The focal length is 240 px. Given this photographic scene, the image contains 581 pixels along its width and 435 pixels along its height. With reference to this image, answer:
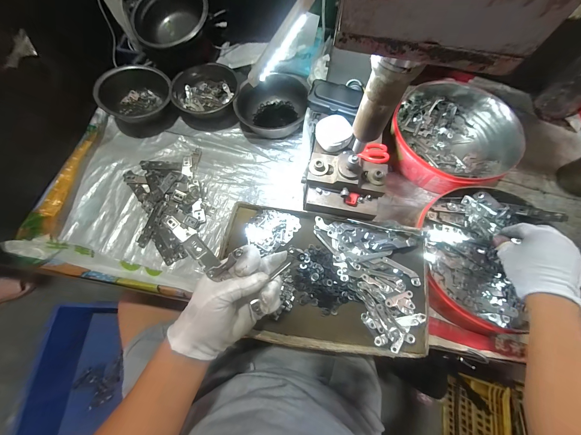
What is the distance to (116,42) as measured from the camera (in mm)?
561

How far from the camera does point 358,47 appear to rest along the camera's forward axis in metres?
0.152

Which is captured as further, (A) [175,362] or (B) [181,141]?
(B) [181,141]

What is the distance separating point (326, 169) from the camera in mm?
375

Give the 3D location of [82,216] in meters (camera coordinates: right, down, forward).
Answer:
(-0.404, -0.003, 0.473)

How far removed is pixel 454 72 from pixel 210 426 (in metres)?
0.903

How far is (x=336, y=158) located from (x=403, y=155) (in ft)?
0.603

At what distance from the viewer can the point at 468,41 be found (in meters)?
0.138

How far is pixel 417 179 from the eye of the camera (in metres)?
0.497

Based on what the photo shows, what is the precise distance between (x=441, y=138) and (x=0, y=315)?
5.617 ft

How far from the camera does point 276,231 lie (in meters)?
0.393

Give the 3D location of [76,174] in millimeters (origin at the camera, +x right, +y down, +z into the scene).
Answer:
(-431, -87, 492)

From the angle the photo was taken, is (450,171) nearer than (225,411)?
No

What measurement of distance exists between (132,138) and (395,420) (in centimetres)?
124.5

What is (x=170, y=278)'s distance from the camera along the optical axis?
0.434 metres

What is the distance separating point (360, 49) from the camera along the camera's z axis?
0.501 ft

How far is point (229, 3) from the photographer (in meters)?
0.764

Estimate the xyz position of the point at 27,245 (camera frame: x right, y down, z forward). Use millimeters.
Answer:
(-460, 48, 427)

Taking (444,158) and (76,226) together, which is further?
(444,158)

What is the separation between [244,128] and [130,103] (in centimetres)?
27.5

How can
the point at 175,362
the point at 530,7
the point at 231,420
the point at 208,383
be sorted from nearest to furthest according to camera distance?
1. the point at 530,7
2. the point at 175,362
3. the point at 231,420
4. the point at 208,383

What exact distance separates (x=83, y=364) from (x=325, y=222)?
1155 millimetres

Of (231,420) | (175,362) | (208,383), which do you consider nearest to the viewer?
(175,362)
